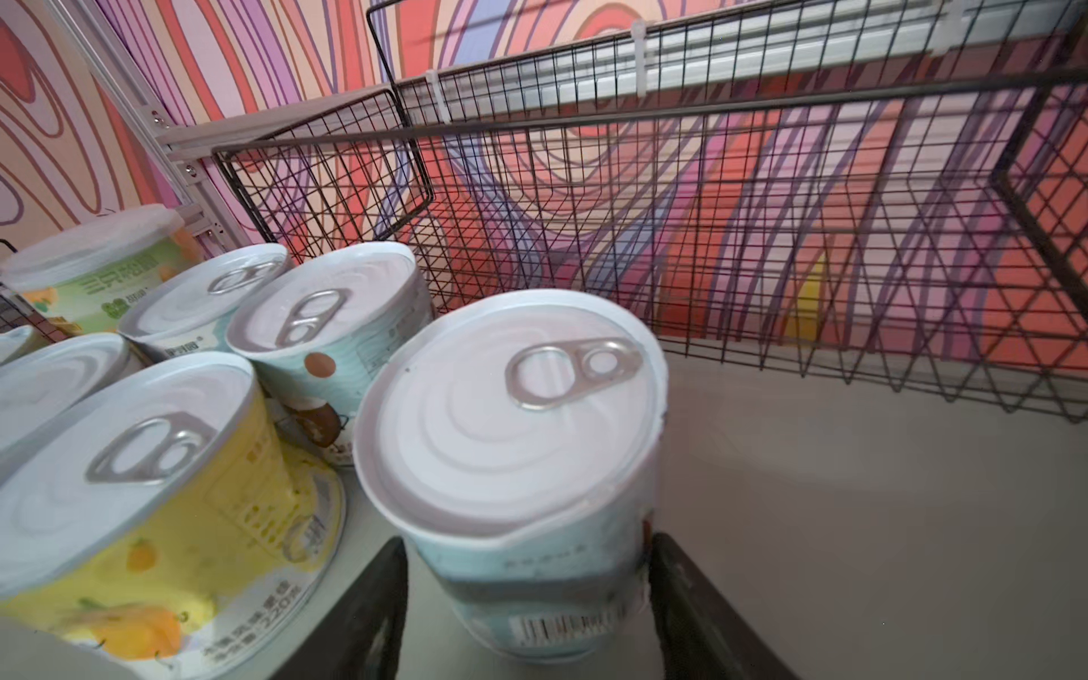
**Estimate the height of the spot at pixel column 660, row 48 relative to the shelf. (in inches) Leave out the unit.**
3.6

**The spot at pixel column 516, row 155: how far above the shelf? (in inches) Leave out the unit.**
1.3

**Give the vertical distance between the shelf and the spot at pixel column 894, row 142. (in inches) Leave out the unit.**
0.7

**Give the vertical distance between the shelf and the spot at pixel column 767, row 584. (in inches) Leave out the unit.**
0.0

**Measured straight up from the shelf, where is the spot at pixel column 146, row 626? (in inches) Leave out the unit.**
1.1

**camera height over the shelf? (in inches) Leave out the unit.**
4.9

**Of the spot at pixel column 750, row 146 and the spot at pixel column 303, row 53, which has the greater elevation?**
spot at pixel column 303, row 53

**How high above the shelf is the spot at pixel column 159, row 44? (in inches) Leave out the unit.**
7.4

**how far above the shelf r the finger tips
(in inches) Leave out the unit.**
1.1

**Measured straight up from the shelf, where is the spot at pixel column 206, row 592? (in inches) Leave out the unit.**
1.3

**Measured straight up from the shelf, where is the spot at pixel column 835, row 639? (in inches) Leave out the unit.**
0.0

